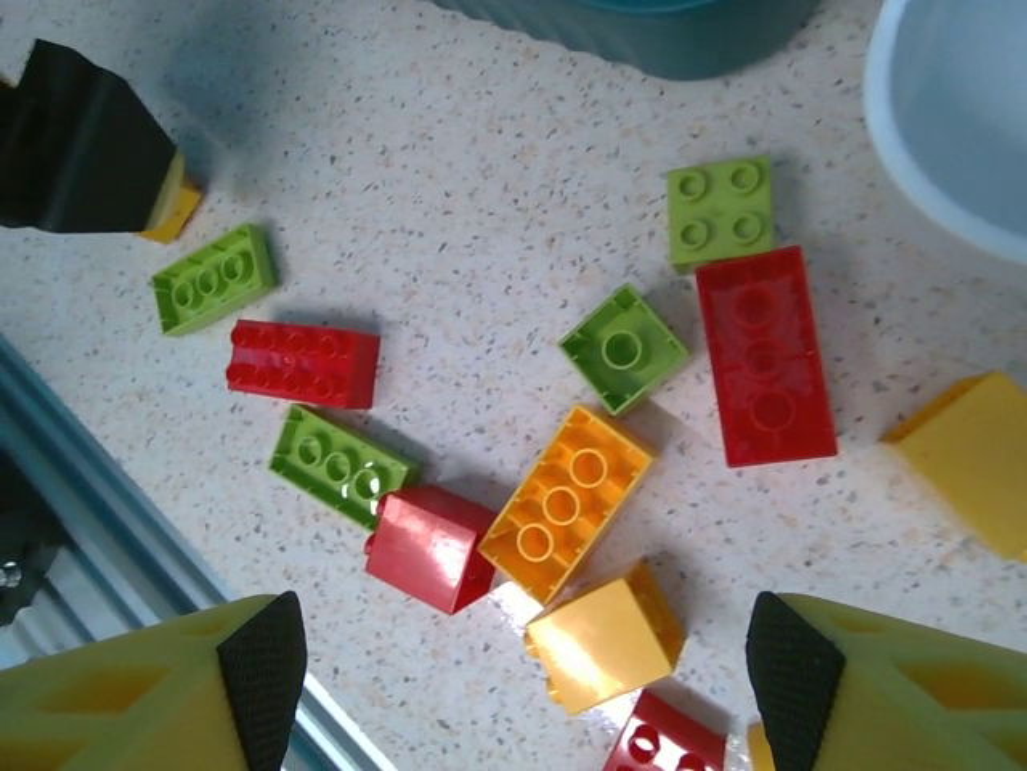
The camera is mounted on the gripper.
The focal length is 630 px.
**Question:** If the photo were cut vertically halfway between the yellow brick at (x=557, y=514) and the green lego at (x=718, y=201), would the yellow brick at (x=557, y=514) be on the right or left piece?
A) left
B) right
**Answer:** A)

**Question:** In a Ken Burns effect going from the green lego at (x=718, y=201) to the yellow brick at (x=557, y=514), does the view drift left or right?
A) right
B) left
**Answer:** B)

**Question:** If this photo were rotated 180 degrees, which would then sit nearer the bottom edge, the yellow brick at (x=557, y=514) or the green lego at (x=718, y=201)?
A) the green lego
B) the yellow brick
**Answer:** A)

